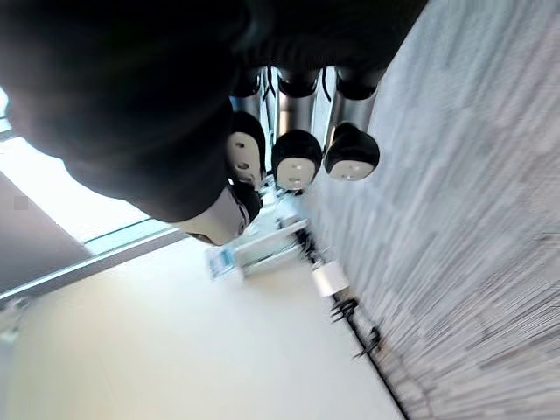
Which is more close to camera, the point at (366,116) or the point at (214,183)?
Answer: the point at (214,183)
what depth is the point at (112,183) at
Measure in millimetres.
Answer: 68 mm
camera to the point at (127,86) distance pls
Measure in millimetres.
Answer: 51 mm
